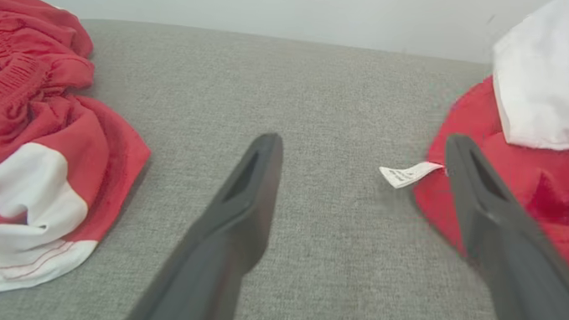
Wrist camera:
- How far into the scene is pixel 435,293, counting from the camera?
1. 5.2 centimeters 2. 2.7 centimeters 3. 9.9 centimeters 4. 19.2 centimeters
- 4
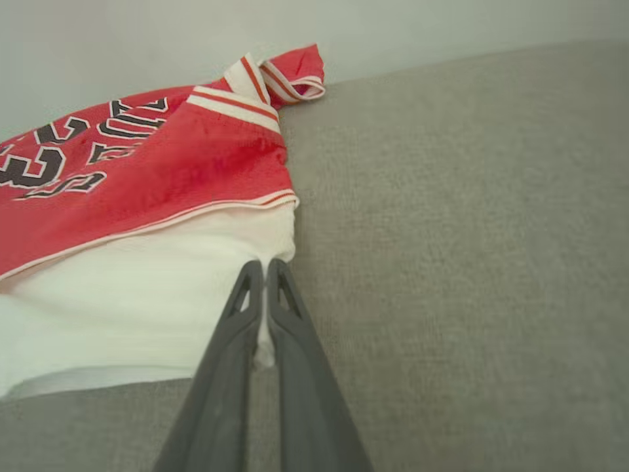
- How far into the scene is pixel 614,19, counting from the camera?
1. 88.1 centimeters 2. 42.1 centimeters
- 2
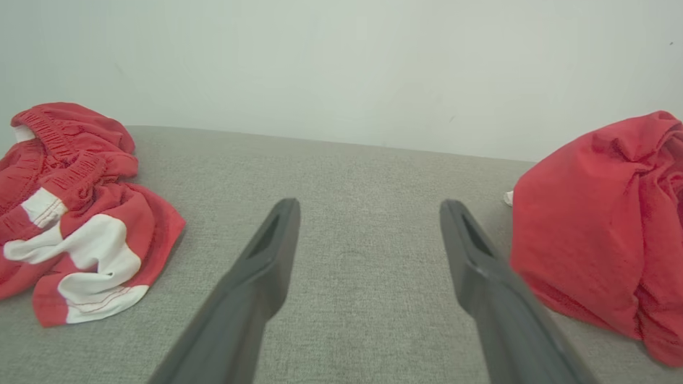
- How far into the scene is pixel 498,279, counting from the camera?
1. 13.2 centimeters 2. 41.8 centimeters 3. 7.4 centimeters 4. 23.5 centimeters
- 3
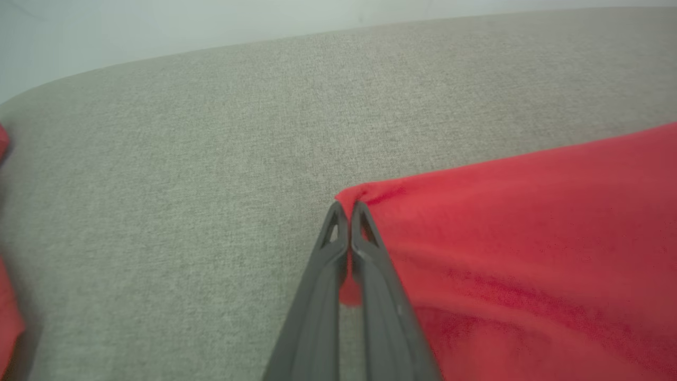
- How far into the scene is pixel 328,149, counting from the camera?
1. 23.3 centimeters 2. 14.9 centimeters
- 2
